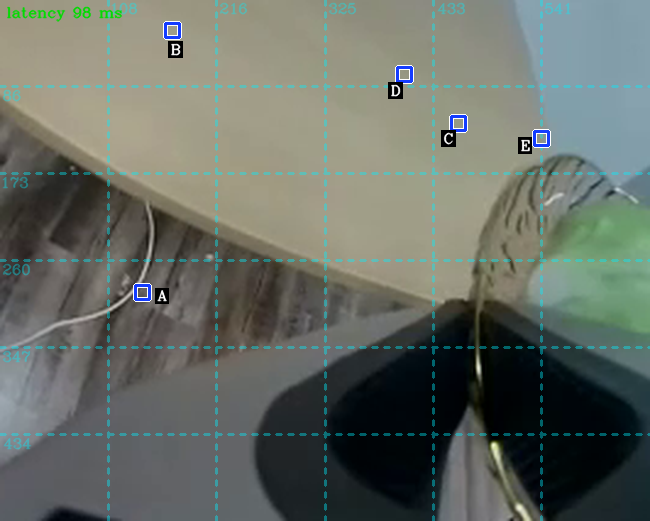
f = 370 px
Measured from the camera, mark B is 287 mm away.
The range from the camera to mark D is 406 mm.
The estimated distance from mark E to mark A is 892 mm.
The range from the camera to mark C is 418 mm.
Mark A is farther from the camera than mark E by 398 mm.
